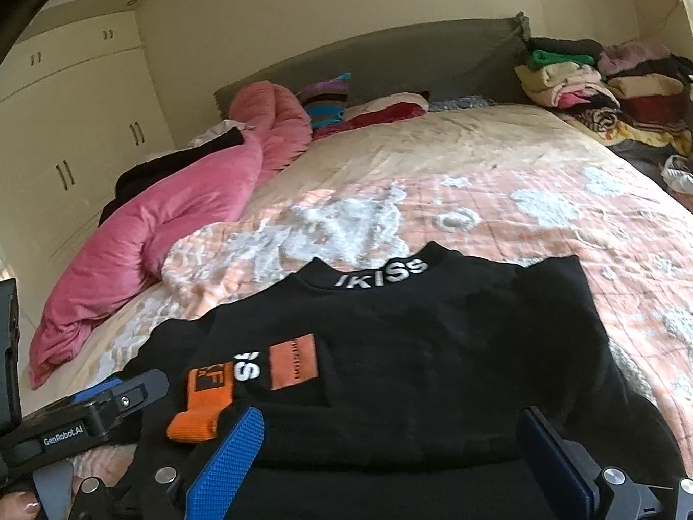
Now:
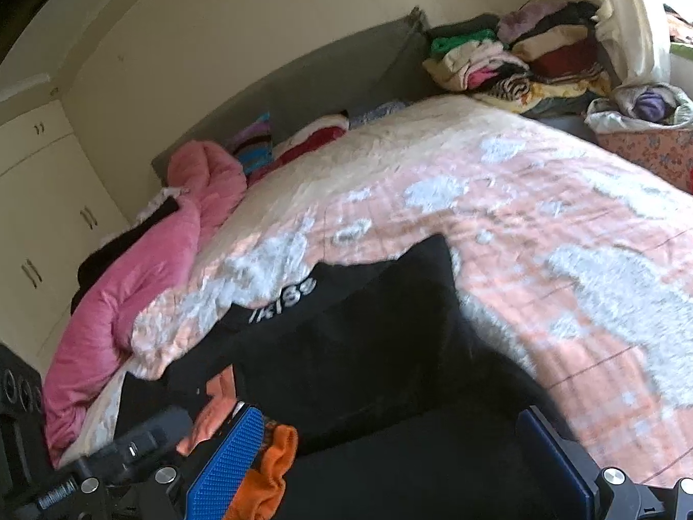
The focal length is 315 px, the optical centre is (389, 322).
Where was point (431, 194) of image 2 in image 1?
[544, 208]
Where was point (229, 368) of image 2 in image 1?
[308, 336]
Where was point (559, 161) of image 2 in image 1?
[666, 217]
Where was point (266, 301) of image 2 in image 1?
[353, 267]
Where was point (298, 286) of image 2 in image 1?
[405, 262]
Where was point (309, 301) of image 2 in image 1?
[420, 283]
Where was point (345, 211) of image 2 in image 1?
[444, 194]
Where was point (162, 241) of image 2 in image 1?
[220, 170]
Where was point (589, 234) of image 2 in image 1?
out of view
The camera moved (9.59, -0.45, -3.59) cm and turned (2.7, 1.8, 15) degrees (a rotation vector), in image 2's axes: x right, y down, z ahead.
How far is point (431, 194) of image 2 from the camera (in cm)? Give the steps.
In image 1: (544, 208)
Lens distortion: too large to triangulate
Depth by eye ≈ 42.7 cm
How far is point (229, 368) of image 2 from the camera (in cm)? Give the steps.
In image 1: (308, 336)
Lens distortion: too large to triangulate
Depth by eye ≈ 29.6 cm
